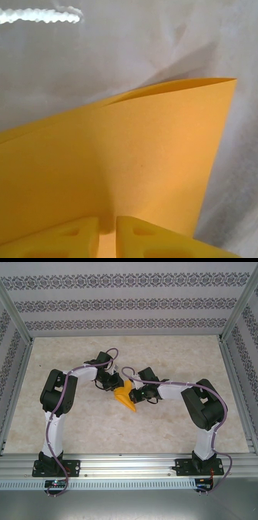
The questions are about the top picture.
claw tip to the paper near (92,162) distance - 2.6 cm
